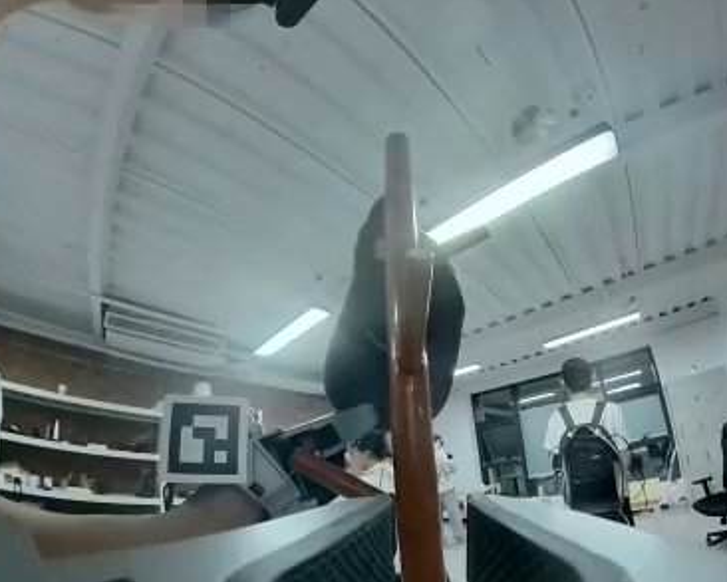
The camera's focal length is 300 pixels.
By my estimate, the point at (189, 338) is 10.6ft from the camera.
In this image, the depth of the point at (231, 451) is roughly 0.6ft.
From the lens, the point at (678, 171) is about 4.6ft away.
The point at (334, 257) sits 8.2ft from the camera.
The real-world distance between the point at (296, 386) and the point at (189, 338) is approximately 5.7ft.
